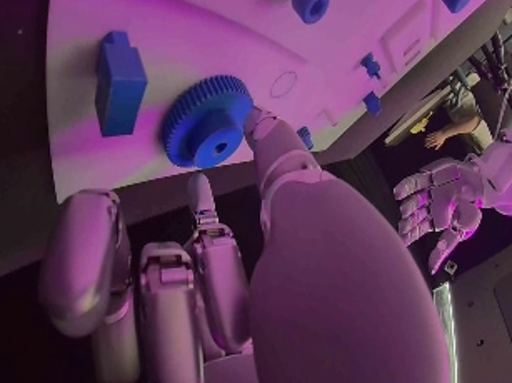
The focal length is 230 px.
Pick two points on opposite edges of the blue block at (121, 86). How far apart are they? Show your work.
True size ≈ 3.0 cm
Edges: (121, 32), (121, 135)
Apparent size = 135 − 32 = 103 px
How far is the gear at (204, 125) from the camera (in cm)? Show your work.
True size ≈ 5.5 cm
Edges: (170, 160), (244, 86)
Apparent size = √((244 − 170)² + (160 − 86)²) = 105 px
Distance from the camera = focal length × true size ÷ apparent size = 230 × 5.5 ÷ 105 = 12.0 cm
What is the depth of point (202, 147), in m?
0.118
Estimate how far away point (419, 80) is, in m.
0.354
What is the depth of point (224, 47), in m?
0.096
